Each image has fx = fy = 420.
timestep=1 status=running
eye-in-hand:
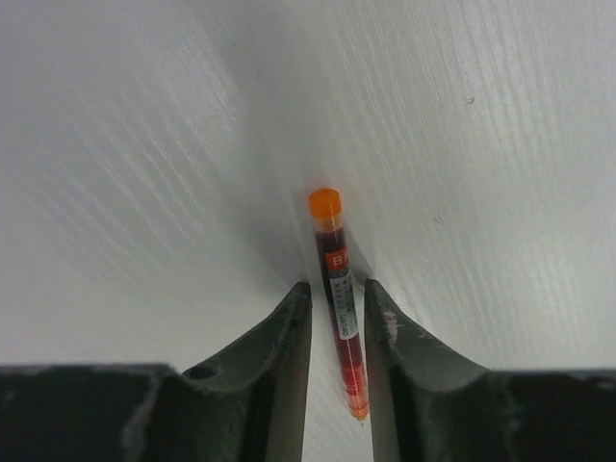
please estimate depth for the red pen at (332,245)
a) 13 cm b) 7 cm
a) 13 cm
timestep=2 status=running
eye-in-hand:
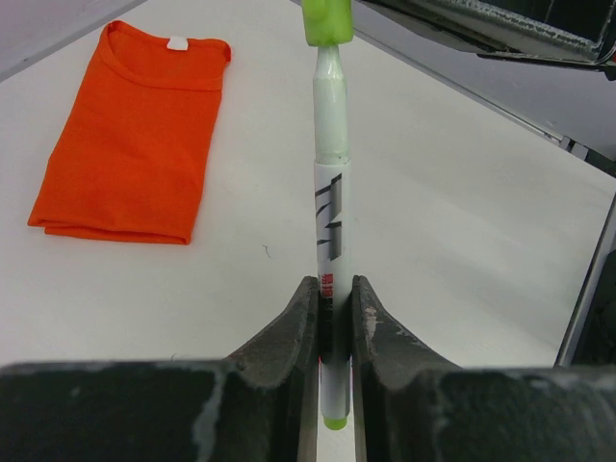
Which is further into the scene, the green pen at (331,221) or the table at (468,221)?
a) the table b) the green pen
a) the table
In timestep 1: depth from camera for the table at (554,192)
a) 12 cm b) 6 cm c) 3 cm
a) 12 cm
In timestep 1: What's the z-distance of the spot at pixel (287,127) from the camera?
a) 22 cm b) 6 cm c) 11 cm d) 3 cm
c) 11 cm
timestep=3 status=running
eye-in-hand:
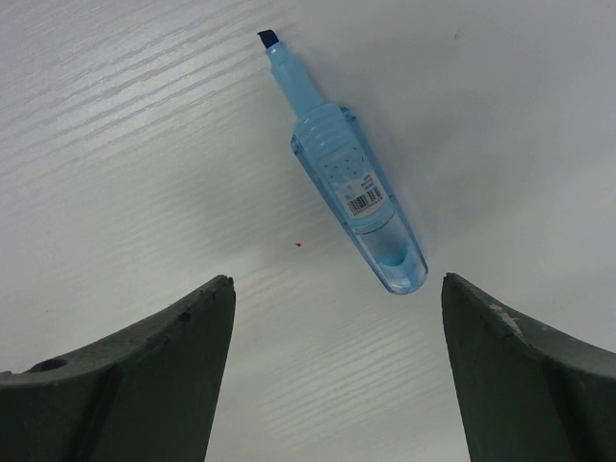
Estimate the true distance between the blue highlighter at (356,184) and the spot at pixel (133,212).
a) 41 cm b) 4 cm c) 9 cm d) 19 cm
c) 9 cm
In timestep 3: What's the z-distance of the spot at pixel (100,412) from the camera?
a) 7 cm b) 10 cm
a) 7 cm
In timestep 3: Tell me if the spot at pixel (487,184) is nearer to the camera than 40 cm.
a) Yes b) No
a) Yes
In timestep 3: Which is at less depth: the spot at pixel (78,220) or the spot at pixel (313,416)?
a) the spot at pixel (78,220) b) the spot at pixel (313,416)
a) the spot at pixel (78,220)
